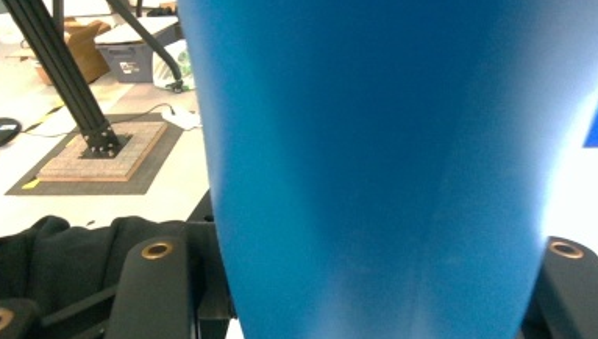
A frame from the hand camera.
How much distance lies between the spot at pixel <160, 281> and the spot at pixel <141, 174>, point to point in metres? Round it. Answer: ~1.5 m
Looking at this photo, what's the depth of the spot at pixel <169, 86> in metres? Round it. Answer: ~2.2 m
Is it the case that the spot at pixel <245, 199> lies farther from the camera than the spot at pixel <141, 174>? True or false? Answer: false
Camera-to-spot at pixel <135, 80> range in metres? Round it. Answer: ~2.3 m
Determine whether the spot at pixel <114, 199> is positioned farther from the camera than the spot at pixel <167, 261>. True or false? Answer: true
What is the direct line distance between the spot at pixel <135, 80> and the spot at pixel <245, 199> in metres? Round it. Answer: ~2.6 m
Distance of the spot at pixel <160, 281> from camera < 0.1 m? True or false? Answer: true
Roughly how far is the spot at pixel <167, 261> from the spot at pixel <114, 199> in the actual scene in metres? Round it. Answer: ~1.5 m
